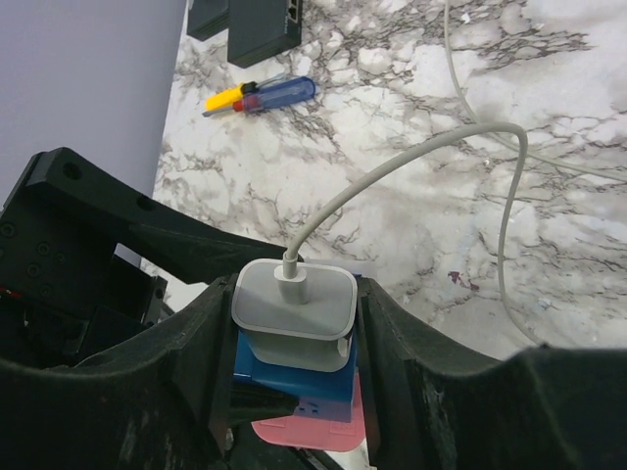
Which one is deeper in the image, the spot at (236, 433) or the spot at (53, 98)? The spot at (53, 98)
I'm wondering how far the spot at (601, 48) is from the spot at (53, 98). [centimetres] Round it. Around 64 cm
I want to know how far the spot at (172, 385) is from the camera. [centimetres] Round it. Around 7 cm
